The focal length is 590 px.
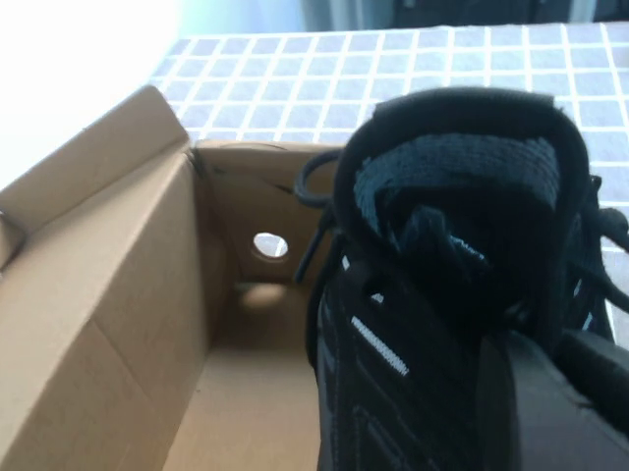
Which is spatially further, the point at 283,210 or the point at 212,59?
the point at 212,59

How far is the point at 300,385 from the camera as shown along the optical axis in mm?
387

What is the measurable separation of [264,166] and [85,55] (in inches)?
13.31

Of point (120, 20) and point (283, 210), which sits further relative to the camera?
point (120, 20)

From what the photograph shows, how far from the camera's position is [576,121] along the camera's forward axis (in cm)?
53.0

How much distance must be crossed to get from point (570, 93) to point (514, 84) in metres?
0.05

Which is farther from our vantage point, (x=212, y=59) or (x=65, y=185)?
(x=212, y=59)

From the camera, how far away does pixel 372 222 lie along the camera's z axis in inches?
4.71

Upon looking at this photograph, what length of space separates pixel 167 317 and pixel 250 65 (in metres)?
0.42

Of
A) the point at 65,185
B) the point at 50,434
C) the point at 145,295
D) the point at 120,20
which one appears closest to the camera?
the point at 50,434

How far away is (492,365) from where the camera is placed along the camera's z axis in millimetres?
107

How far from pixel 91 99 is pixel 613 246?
502 mm

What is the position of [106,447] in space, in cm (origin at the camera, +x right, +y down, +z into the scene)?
(-10.2, 9.9, 29.9)

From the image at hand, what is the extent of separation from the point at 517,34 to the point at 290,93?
0.25 metres

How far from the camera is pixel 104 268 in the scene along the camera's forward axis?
0.32m

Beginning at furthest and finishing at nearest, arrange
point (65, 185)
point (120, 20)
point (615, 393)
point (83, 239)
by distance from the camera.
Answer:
point (120, 20) > point (65, 185) > point (83, 239) > point (615, 393)

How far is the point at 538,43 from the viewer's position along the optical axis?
622 millimetres

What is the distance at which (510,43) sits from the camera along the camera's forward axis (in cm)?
63.0

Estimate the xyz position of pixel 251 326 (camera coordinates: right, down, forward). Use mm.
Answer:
(-43, 56, 427)

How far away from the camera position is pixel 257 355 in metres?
0.41

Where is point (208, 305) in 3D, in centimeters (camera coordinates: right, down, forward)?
(-7.1, 3.9, 41.1)

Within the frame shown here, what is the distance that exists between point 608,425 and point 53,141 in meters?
0.58

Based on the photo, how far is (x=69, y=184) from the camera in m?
0.45
